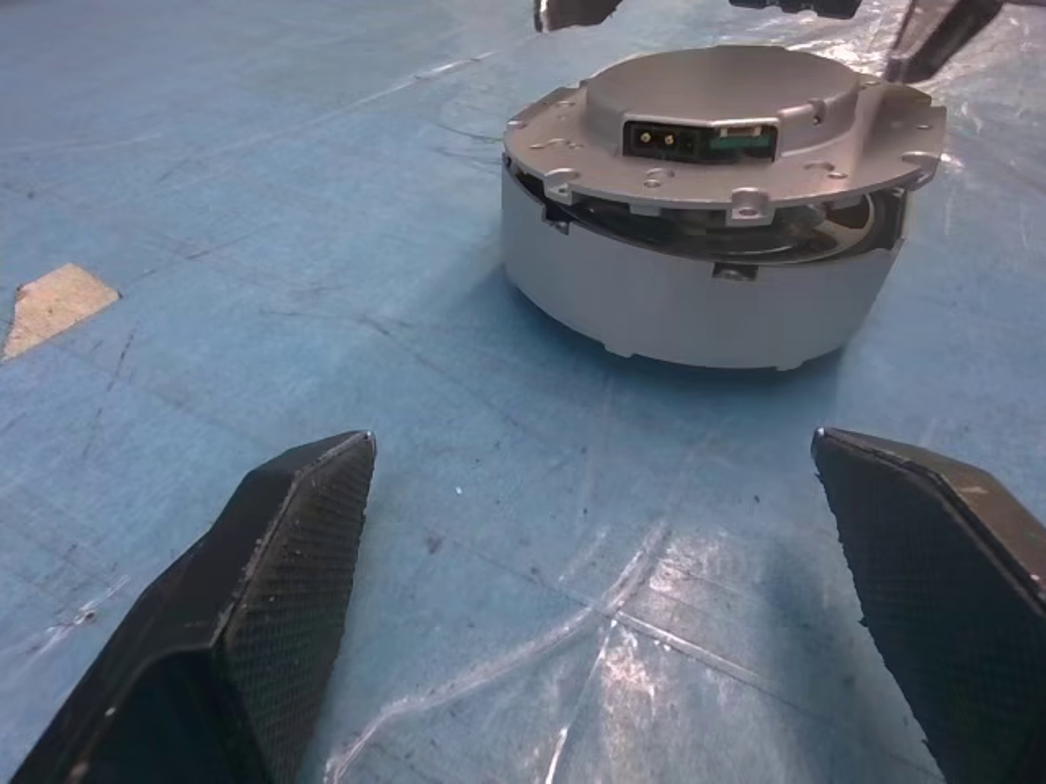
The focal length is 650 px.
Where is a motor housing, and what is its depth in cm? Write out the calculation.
Pixel: (703, 301)
Opposite edges: (502, 255), (936, 167)
Apparent span = sqrt((936 - 502)^2 + (255 - 167)^2) = 443 px
Real span: about 8.2 cm
Depth = focal length * real span / apparent span = 650 * 8.2 / 443 = 12.0 cm
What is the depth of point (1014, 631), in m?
0.060
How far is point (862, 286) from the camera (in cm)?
12.3
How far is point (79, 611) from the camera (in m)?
0.095
